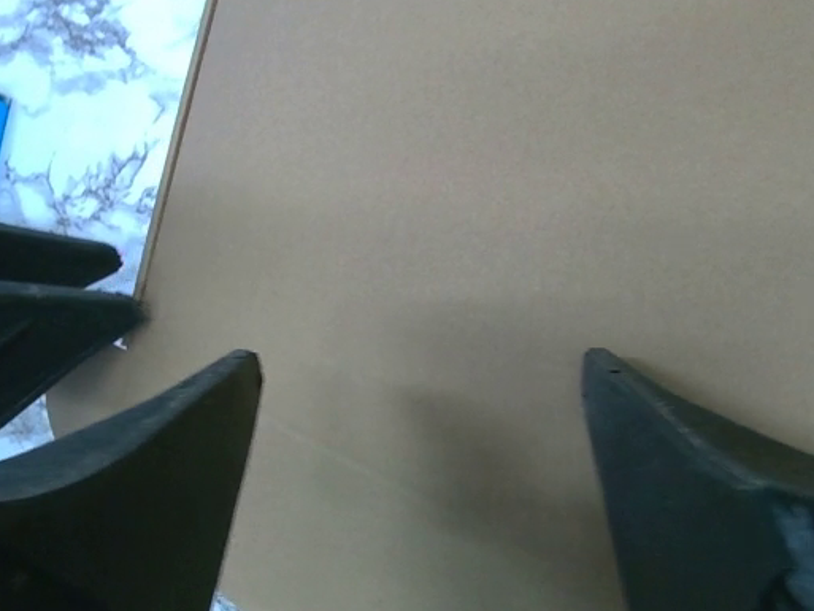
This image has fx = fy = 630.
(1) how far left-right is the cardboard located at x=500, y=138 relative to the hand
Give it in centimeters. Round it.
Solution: Just about 2 centimeters right.
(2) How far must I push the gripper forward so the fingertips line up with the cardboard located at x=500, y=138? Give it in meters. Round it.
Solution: 0.06 meters in the pointing direction.
